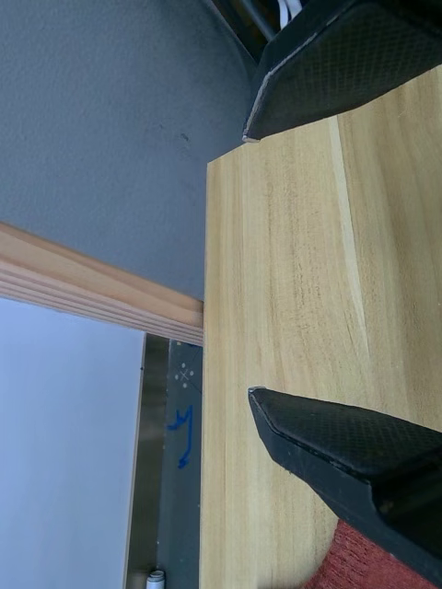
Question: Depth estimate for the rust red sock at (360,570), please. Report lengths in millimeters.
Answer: 143 millimetres.

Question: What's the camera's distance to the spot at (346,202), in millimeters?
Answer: 189 millimetres.

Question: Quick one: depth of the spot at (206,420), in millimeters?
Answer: 213 millimetres.

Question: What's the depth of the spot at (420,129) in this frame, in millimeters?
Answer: 173 millimetres.

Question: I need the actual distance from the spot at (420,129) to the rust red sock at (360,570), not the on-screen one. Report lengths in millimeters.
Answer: 197 millimetres.

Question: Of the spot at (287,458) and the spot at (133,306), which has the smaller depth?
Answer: The spot at (287,458).

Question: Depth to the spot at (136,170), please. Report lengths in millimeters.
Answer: 523 millimetres.

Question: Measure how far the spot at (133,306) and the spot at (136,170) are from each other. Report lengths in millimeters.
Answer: 360 millimetres.

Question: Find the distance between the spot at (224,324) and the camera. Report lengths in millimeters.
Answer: 224 millimetres.

